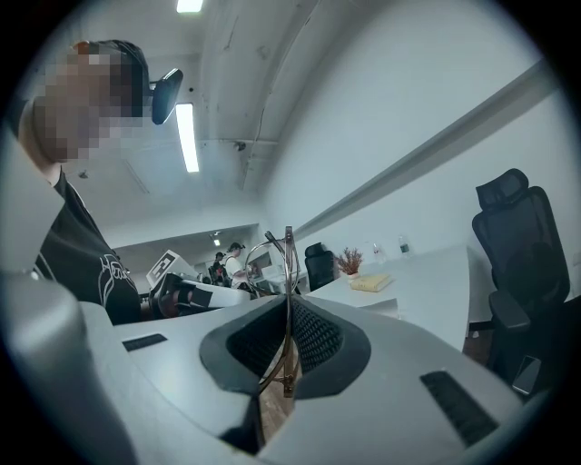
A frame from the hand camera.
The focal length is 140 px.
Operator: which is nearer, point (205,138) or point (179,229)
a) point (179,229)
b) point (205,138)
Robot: b) point (205,138)
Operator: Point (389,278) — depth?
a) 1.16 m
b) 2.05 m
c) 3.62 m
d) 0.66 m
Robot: d) 0.66 m
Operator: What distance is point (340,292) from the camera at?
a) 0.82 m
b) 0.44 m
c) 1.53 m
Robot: a) 0.82 m
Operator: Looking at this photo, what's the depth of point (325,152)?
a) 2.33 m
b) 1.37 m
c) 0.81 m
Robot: b) 1.37 m
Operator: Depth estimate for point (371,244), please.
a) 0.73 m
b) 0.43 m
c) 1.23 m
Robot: c) 1.23 m
